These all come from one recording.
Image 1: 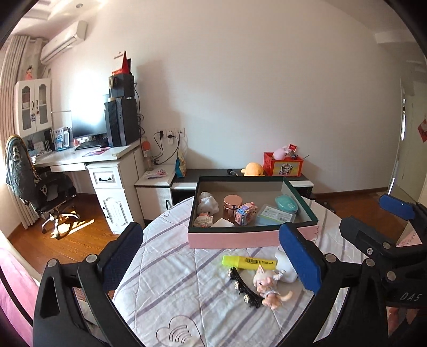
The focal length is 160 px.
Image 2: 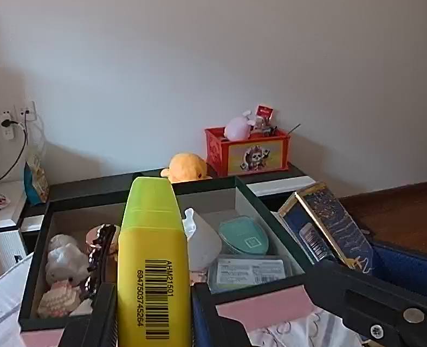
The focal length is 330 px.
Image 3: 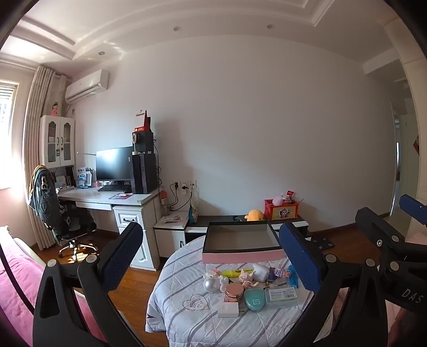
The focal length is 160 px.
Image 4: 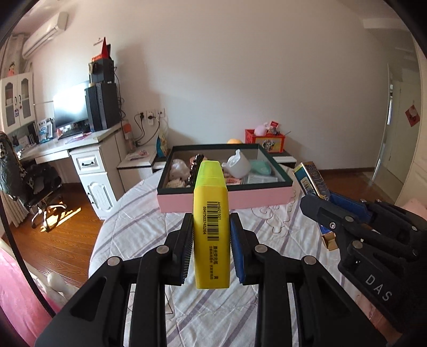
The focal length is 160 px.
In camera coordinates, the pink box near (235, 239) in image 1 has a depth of 12 inches.
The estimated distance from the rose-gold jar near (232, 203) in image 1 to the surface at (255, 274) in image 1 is 7 inches.
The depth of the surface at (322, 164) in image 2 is 72 inches.
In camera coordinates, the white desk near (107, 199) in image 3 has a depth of 51 inches.
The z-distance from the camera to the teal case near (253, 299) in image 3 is 12 inches.
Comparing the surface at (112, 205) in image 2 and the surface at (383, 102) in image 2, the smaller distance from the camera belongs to the surface at (112, 205) in image 2.
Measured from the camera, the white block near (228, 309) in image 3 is 11 inches away.
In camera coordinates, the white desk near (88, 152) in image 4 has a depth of 35 inches.
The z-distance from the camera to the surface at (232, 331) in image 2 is 4 inches.
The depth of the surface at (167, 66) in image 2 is 55 inches.
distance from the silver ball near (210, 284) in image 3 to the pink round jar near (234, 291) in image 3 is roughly 3 inches
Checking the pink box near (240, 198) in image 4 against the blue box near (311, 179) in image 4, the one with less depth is the blue box.
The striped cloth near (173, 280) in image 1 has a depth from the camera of 10 inches.
